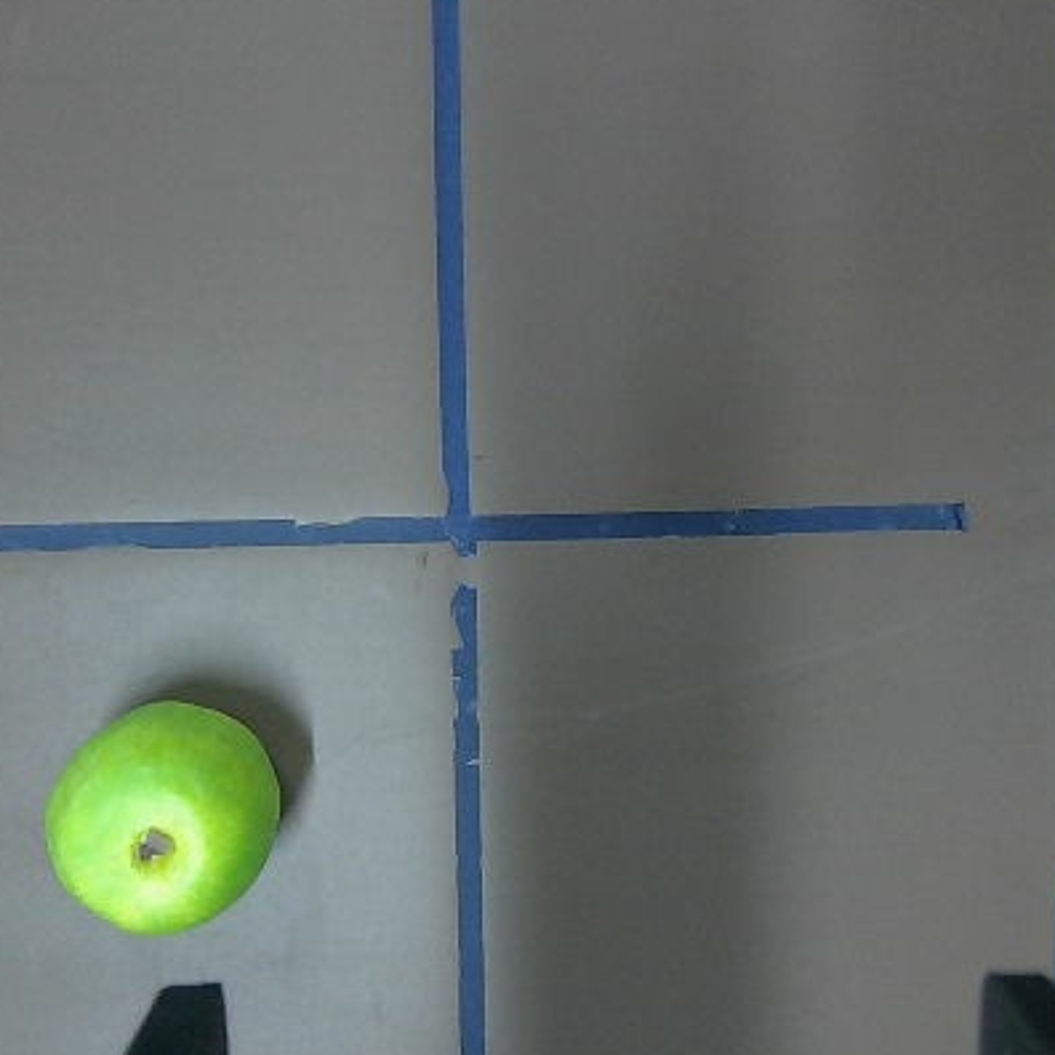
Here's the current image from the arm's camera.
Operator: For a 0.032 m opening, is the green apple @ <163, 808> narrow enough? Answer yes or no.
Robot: no
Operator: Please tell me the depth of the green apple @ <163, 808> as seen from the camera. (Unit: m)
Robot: Depth: 0.423 m.
